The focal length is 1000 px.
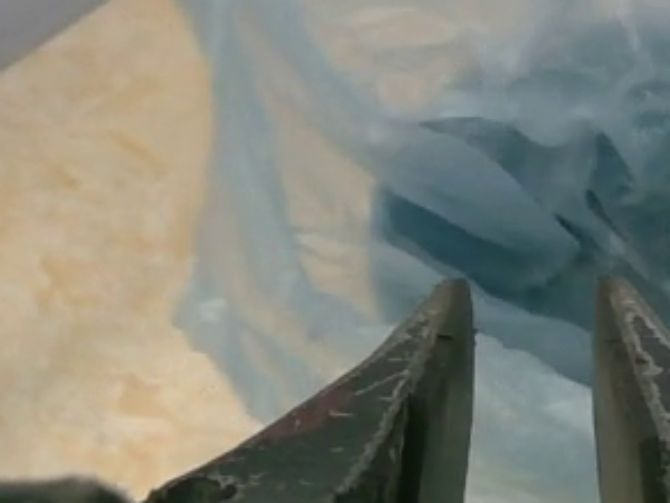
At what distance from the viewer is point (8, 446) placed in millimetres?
712

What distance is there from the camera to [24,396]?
2.393ft

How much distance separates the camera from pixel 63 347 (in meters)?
0.745

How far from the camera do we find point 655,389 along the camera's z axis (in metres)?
0.095

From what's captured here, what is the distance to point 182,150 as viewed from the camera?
32.49 inches

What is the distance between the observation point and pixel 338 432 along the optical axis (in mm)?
90

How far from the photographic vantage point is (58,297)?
2.522ft

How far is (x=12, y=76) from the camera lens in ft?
2.936
